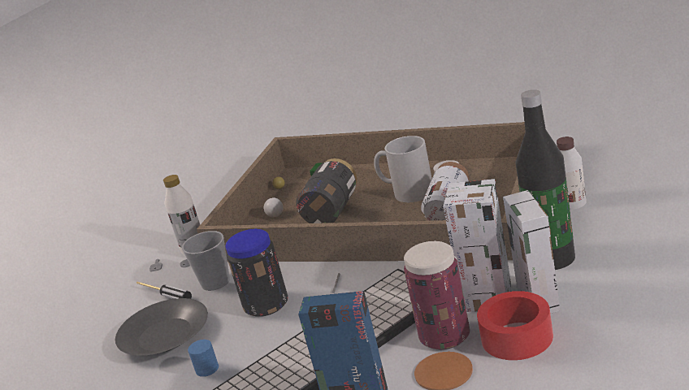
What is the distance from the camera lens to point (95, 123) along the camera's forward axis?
2692mm

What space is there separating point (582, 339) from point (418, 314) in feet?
0.798

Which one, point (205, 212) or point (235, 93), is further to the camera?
point (235, 93)

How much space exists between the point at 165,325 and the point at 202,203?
471 millimetres

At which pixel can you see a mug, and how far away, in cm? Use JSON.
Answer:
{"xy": [406, 168], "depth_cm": 181.8}

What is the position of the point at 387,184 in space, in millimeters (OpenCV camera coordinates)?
(89, -23, 1946)

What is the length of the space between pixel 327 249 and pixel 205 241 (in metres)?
0.232

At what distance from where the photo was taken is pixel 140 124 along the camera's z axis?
260.3 centimetres

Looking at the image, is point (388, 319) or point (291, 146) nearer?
point (388, 319)

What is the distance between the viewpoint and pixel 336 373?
130.6cm

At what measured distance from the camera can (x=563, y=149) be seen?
1661mm

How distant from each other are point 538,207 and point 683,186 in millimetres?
444

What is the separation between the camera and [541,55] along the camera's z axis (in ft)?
7.937

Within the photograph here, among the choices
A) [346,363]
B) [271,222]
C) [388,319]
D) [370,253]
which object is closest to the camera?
[346,363]

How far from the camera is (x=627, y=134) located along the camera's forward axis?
1.920 metres

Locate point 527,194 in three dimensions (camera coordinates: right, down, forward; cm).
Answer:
(28.1, -0.1, 143.2)

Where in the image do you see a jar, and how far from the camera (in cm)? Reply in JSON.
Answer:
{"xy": [436, 295], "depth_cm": 136.6}

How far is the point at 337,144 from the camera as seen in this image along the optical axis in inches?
80.84

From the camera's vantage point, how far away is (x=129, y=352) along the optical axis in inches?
61.34
